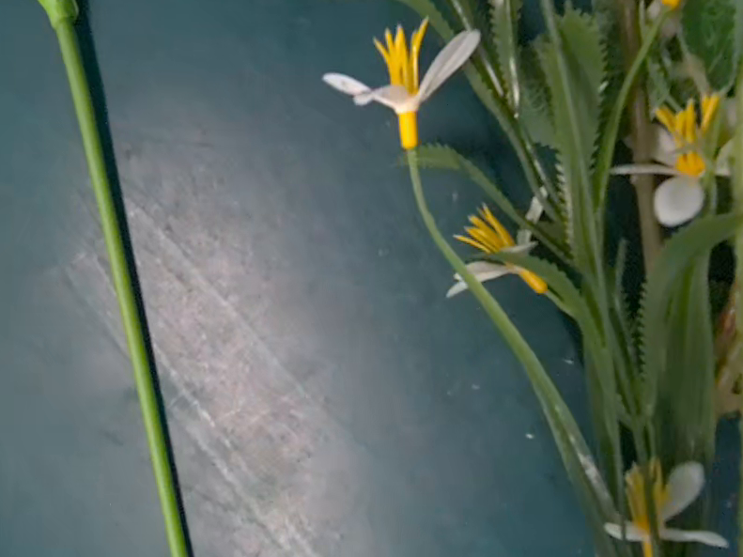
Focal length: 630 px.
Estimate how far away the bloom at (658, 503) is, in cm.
16.3
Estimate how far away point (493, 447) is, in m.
0.181
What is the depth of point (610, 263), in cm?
16.4
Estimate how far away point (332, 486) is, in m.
0.192
